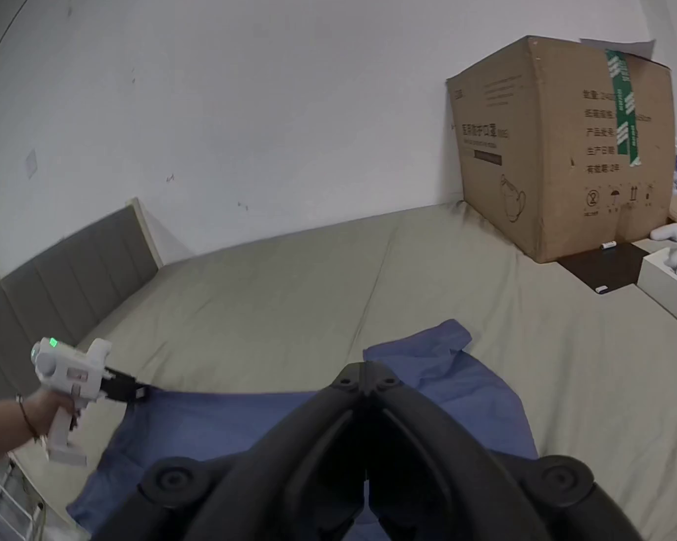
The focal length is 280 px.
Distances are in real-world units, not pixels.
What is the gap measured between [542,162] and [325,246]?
68.5 cm

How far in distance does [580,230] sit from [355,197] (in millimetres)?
826

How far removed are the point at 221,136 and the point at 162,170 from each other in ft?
1.188

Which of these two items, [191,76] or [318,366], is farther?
[191,76]

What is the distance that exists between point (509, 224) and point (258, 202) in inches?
37.82

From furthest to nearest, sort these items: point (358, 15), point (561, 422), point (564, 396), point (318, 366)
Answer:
point (358, 15), point (318, 366), point (564, 396), point (561, 422)

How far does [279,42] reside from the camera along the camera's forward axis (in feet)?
2.722

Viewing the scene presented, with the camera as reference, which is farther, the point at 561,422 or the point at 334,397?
the point at 561,422

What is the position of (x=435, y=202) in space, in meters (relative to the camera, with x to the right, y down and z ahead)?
(0.400, -0.280, 1.089)

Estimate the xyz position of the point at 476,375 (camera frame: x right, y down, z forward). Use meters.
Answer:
(0.186, 0.148, 0.336)

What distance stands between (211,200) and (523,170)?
3.892ft

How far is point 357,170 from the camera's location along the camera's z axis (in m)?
1.055

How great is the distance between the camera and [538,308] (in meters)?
0.411

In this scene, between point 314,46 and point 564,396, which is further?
point 314,46

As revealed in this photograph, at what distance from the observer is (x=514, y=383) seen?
30.8 cm

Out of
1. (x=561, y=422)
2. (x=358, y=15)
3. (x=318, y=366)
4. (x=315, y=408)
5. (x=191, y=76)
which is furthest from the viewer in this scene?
(x=191, y=76)

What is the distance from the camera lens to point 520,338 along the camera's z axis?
37.2cm

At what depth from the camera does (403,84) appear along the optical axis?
34.66 inches

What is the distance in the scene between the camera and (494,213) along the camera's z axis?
752mm

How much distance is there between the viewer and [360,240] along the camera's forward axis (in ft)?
2.954

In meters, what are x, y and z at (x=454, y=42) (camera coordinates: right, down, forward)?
(0.431, -0.879, 0.770)

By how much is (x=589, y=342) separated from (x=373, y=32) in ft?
3.800

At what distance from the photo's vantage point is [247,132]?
101.0 centimetres
